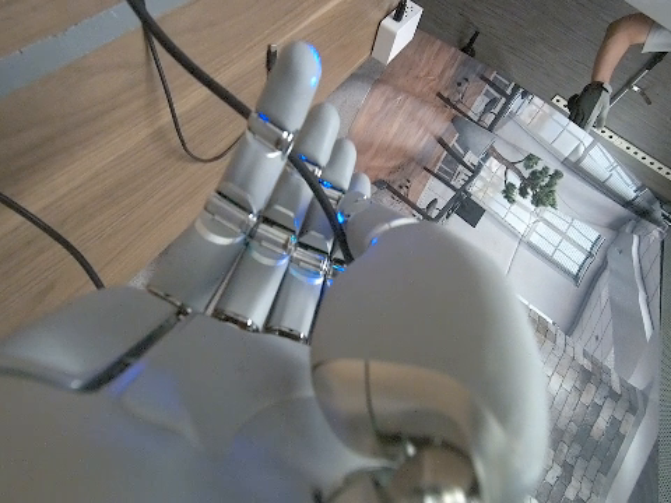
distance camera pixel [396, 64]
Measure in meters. 0.827 meters
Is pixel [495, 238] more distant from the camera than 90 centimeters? no
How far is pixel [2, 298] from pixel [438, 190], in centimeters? 67.3 centimeters
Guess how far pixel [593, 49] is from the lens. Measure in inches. 60.1 inches
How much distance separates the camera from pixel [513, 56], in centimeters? 168.5 centimeters
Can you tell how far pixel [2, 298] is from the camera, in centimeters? 28.3 centimeters
